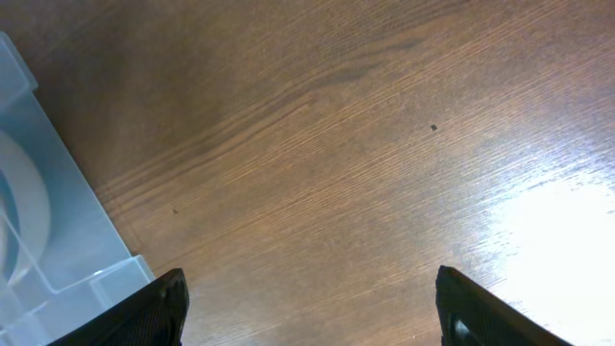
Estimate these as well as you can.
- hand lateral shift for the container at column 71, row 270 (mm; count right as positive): -264
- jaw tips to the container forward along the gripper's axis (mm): 196
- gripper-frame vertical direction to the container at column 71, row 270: down
